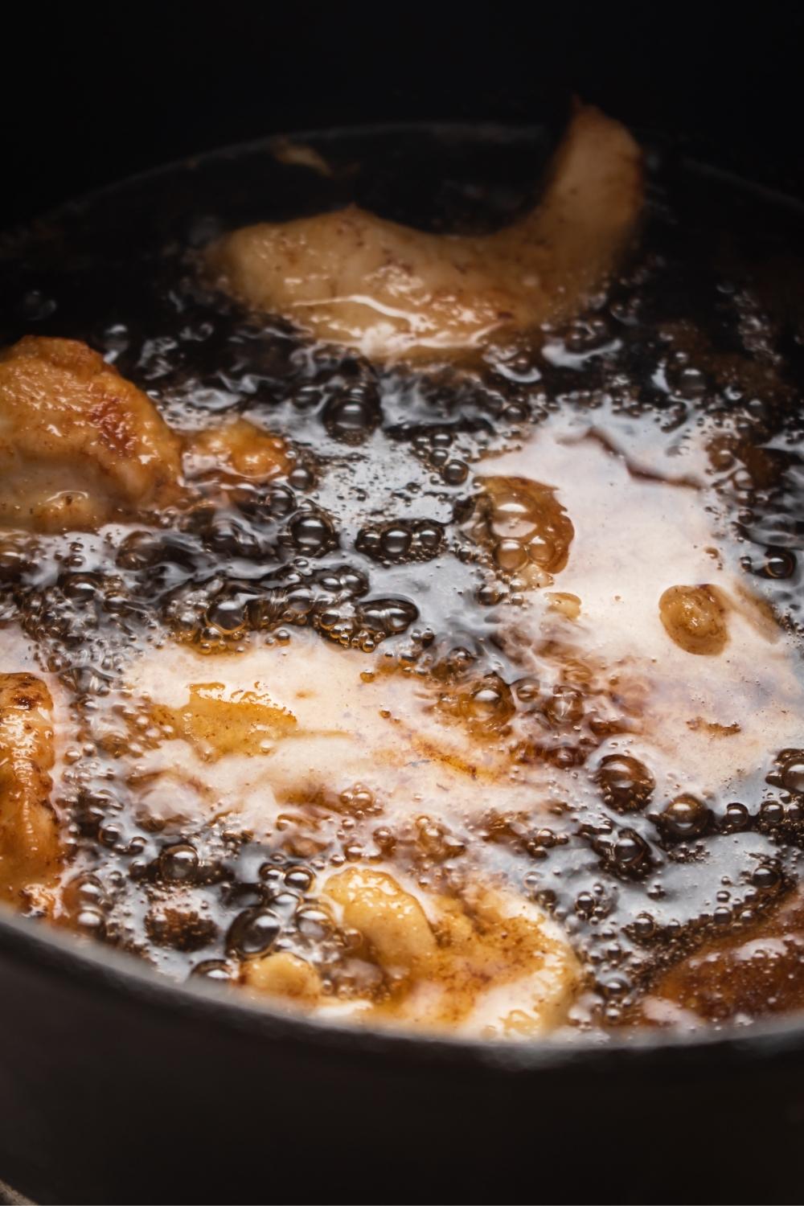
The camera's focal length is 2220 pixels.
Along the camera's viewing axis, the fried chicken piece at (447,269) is 49.4 cm out.
